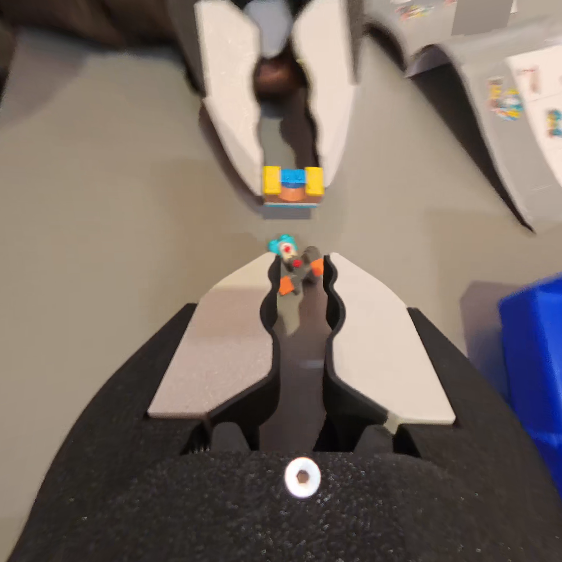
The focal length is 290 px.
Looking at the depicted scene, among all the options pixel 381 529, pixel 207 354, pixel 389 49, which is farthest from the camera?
pixel 389 49

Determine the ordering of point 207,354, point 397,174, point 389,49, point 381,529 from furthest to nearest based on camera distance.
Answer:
1. point 389,49
2. point 397,174
3. point 207,354
4. point 381,529

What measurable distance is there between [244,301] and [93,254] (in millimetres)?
144

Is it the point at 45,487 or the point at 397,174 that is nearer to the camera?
the point at 45,487

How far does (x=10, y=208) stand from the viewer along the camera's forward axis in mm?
205

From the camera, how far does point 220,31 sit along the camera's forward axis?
0.469ft

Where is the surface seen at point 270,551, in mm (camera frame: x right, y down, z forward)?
(-1, 39, 43)

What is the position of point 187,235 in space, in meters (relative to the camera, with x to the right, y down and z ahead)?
(-0.060, -0.030, 0.196)

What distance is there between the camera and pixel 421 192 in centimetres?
20.4

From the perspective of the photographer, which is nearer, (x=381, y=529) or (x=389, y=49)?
(x=381, y=529)

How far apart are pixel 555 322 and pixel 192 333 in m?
0.15

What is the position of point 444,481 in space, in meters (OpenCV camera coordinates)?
(0.029, 0.035, 0.049)

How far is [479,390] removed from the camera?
67 mm

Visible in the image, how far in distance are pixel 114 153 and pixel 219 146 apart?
0.07m

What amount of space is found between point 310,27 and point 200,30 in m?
0.06

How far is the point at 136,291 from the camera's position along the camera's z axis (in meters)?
0.18

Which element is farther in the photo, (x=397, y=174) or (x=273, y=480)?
(x=397, y=174)

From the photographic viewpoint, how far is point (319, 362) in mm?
168

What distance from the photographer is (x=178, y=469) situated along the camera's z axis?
0.173 ft

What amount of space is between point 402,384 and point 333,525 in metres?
0.04

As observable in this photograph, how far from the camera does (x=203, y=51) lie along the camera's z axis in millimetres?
145

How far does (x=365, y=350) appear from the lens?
78 millimetres

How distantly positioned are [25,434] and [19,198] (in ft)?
0.49
